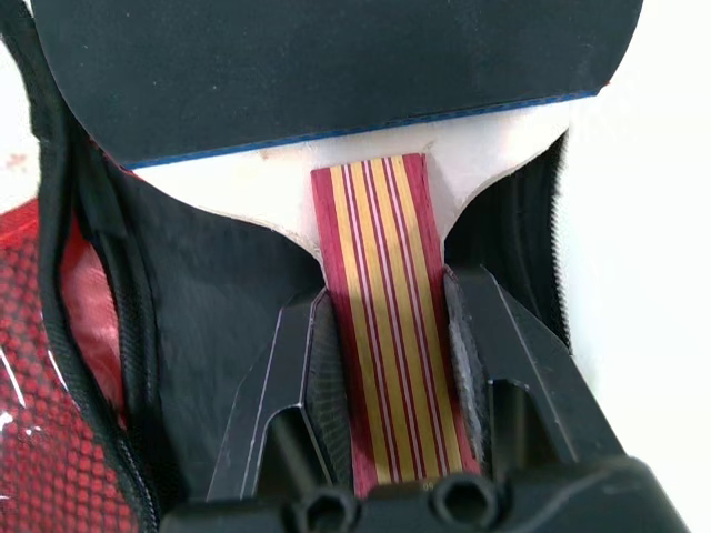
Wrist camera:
How far from the camera would you say the point at column 367, row 259 is in cm? Tell me briefly.
Answer:
Roughly 9.0 cm from the viewpoint.
Looking at this photo, is the point at column 227, row 285 farther from the camera than the point at column 82, row 20? True or false?
Answer:
True
Give an estimate of the distance between the point at column 126, row 78 and the point at column 82, row 20. Measure in cm. Tell me briefly.
Answer:
It's about 1.4 cm.
depth of the point at column 300, row 88
Measure in cm. Tell me briefly.
Answer:
Approximately 9.2 cm.
Distance of the point at column 503, row 152 from the lens in cm? Tell me briefly.
Answer:
Maybe 9.8 cm.
